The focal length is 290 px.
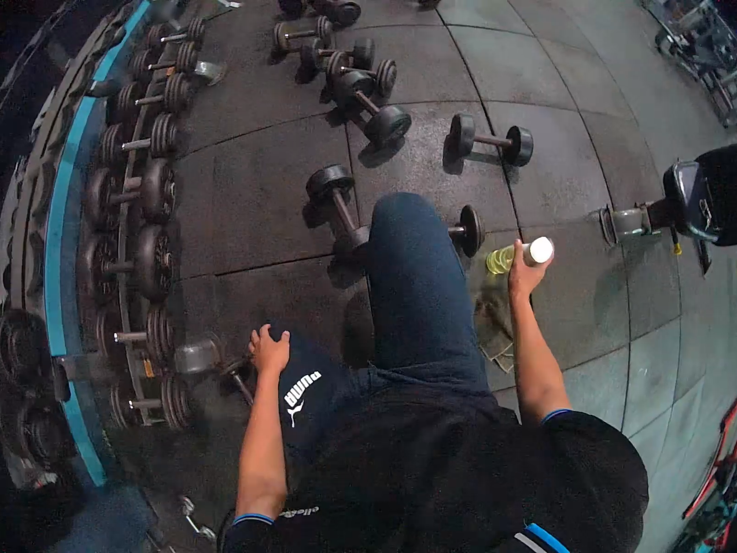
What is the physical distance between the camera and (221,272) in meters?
0.852

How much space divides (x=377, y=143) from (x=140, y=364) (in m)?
1.016

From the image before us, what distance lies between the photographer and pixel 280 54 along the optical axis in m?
0.800

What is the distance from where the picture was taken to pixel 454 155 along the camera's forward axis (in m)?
0.811

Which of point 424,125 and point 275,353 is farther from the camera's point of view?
point 424,125

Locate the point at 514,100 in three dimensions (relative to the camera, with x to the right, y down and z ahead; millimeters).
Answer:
(560, -687, 838)

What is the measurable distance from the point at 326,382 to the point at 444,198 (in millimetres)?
616

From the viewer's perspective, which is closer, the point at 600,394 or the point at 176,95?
the point at 176,95

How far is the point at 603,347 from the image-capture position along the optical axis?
2.481ft

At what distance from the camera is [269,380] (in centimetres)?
52.5

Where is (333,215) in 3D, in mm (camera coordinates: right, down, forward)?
(-99, -172, 785)

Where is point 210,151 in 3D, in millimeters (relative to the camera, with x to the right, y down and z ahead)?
(-583, -460, 857)

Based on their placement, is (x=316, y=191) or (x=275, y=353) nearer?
(x=275, y=353)

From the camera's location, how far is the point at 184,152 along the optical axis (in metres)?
0.859

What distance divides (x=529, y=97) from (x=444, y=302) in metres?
0.992

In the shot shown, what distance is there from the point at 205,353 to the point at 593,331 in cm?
135.8

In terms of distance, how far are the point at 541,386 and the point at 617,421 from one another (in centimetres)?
94.5

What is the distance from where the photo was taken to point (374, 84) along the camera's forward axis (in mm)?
776

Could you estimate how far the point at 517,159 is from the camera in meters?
0.735

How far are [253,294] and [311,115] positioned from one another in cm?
61.3

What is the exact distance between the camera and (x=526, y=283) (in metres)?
0.536
